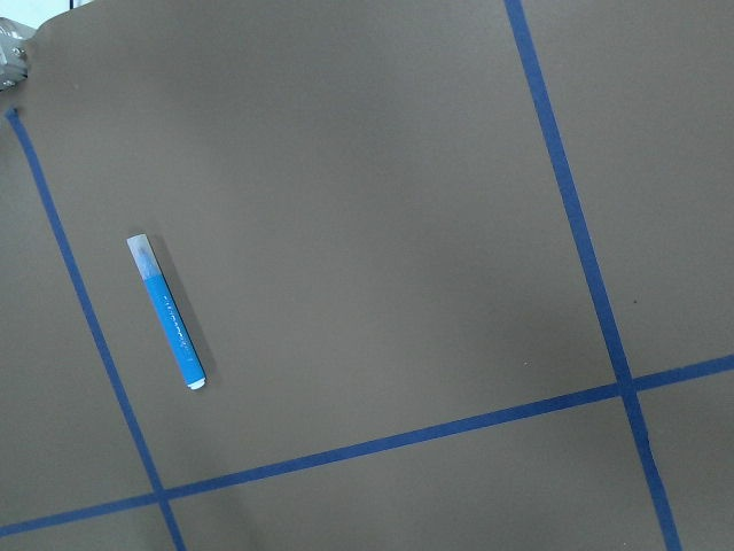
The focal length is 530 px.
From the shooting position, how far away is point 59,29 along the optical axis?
0.424m

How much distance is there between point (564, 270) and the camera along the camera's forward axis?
0.369 meters

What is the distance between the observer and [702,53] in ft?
1.092

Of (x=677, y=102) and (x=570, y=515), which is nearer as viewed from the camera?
(x=677, y=102)

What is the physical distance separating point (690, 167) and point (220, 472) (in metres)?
0.425

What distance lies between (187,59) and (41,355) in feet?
0.958

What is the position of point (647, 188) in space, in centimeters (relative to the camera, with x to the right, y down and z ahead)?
(18.6, -5.6, 35.0)

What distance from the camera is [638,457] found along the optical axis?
375 millimetres

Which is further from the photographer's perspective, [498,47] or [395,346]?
[395,346]

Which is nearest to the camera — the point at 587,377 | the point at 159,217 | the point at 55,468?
the point at 587,377

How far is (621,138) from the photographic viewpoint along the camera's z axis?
1.147 feet

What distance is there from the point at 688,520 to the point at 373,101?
1.226 ft

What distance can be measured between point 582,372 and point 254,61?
330 millimetres

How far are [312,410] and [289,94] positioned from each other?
0.804 feet

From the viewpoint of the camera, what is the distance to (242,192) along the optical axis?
0.412 m

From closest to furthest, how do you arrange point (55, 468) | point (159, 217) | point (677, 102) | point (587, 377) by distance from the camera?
point (677, 102), point (587, 377), point (159, 217), point (55, 468)

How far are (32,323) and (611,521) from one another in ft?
1.655

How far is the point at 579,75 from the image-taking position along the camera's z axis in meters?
0.350

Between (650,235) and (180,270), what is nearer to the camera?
(650,235)

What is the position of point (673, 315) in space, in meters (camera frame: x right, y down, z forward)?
(0.207, 0.028, 0.357)

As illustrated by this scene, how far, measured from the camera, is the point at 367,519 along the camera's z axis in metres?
0.427

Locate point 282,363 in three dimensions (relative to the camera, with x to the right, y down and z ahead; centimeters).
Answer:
(-6.8, 7.2, 42.5)

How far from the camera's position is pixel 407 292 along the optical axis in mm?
395
